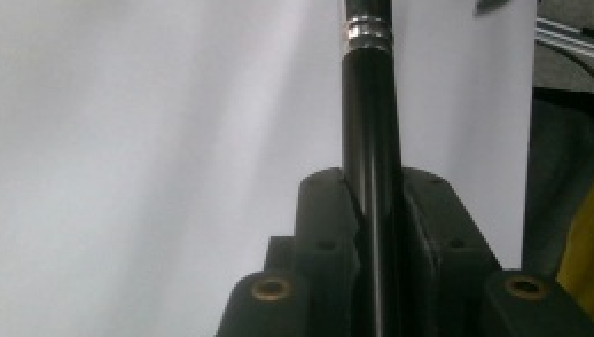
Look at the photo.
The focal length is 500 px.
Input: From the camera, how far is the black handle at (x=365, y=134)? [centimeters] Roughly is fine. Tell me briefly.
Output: The range from the camera to the black handle at (x=365, y=134) is 9 cm.
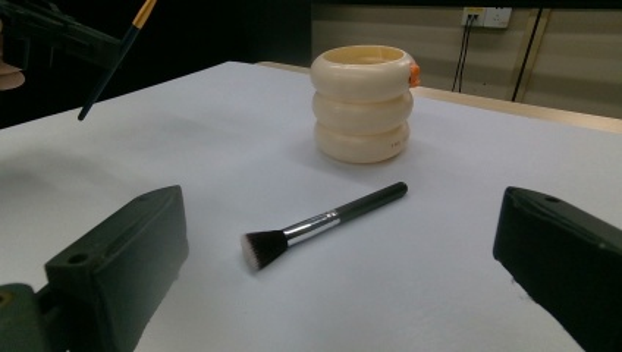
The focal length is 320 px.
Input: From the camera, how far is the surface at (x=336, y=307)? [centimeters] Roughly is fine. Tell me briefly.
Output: The range from the camera to the surface at (x=336, y=307) is 19 cm.
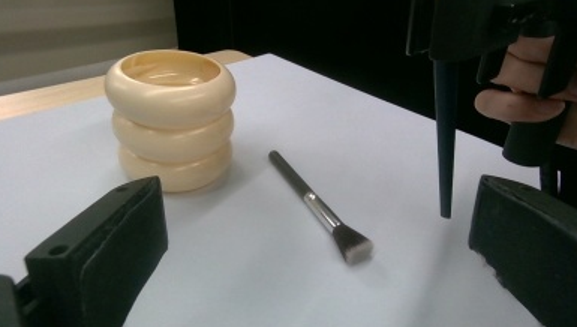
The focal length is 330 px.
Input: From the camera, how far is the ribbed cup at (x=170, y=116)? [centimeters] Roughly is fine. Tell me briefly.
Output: The range from the camera to the ribbed cup at (x=170, y=116) is 24 cm.
